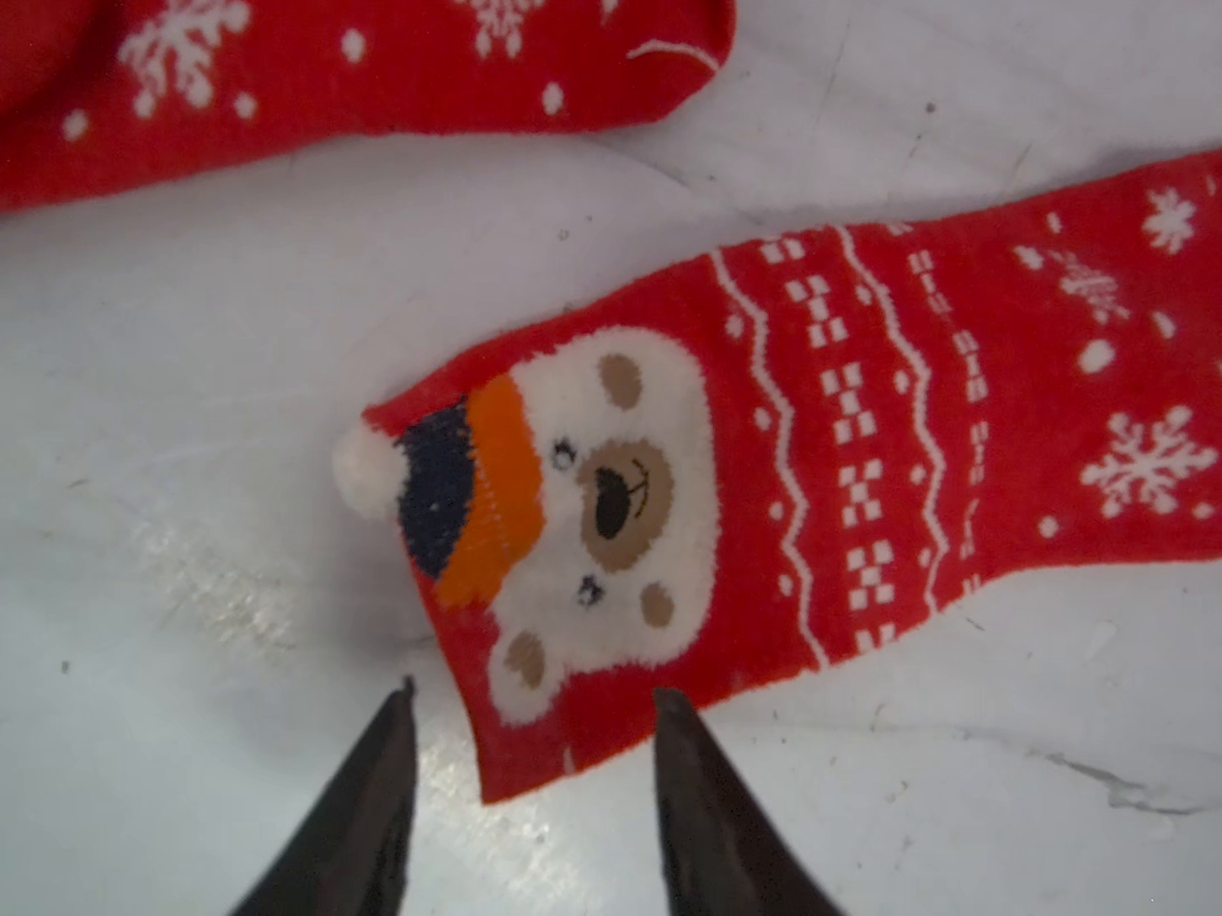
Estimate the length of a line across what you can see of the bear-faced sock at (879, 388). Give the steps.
Physical size ≈ 7.7 cm
Edge pixels: (826, 227), (951, 603)
Size in pixels = sqrt((951 - 826)^2 + (603 - 227)^2) = 396 px
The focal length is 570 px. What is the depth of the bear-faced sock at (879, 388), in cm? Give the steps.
Distance from the camera = focal length * physical size / size in pixels = 570 * 7.7 / 396 = 11.1 cm
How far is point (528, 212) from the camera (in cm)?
10.5
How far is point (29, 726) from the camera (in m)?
0.096
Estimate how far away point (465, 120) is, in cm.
9.1
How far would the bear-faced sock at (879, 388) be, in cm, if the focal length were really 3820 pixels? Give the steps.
Distance from the camera = focal length * physical size / size in pixels = 3820 * 7.7 / 396 = 74.3 cm
